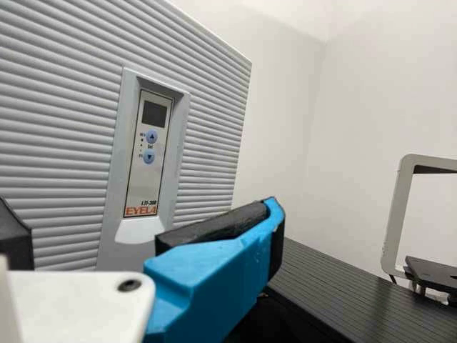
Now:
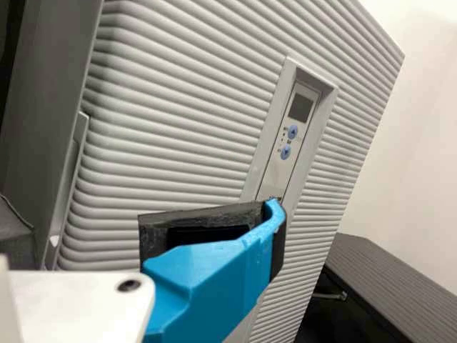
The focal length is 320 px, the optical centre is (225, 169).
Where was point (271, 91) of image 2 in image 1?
[115, 99]
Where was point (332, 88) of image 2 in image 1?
[183, 94]
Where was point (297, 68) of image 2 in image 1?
[138, 77]
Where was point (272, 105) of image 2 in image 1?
[119, 113]
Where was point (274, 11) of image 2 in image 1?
[98, 27]
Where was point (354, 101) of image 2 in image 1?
[210, 104]
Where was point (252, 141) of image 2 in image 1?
[104, 148]
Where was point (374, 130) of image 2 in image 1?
[240, 129]
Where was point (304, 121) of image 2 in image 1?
[162, 126]
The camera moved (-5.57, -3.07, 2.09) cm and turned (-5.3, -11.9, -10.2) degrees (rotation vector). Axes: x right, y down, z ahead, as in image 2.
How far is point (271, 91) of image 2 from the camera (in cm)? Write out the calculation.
Same point in image 1: (115, 99)
Lens distortion: small
With the camera's turn undone = (115, 99) rotated by (5.3, 11.9, 10.2) degrees = (199, 59)
Parallax in x = 199 − 271 = -72 px
Pixels from centre = 199 − 225 = -26 px
Depth = (focal length × move right − pixels from centre × move ahead) ÷ parallax = (320 × (-5.57) − (-26) × 2.09) ÷ (-72) = (-1782.4 − (-54.34)) ÷ (-72) = -1728.06 ÷ (-72) = 24.0 cm
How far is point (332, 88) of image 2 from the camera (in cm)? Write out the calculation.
Same point in image 1: (183, 94)
Lens distortion: small
With the camera's turn undone = (183, 94) rotated by (5.3, 11.9, 10.2) degrees = (266, 62)
Parallax in x = 266 − 332 = -66 px
Pixels from centre = 266 − 225 = 41 px
Depth = (focal length × move right − pixels from centre × move ahead) ÷ parallax = (320 × (-5.57) − 41 × 2.09) ÷ (-66) = (-1782.4 − 85.69) ÷ (-66) = -1868.09 ÷ (-66) = 28.3 cm
